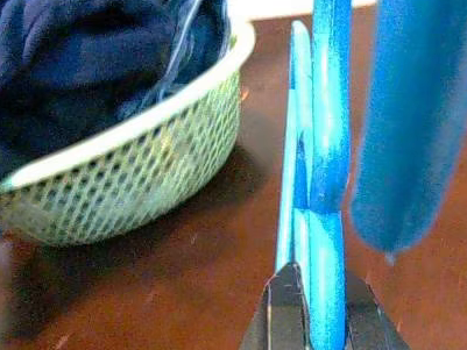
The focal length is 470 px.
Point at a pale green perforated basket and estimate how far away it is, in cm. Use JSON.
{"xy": [92, 191], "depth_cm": 29.0}
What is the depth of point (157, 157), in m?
0.300
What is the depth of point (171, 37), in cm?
26.8
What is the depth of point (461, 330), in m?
0.204
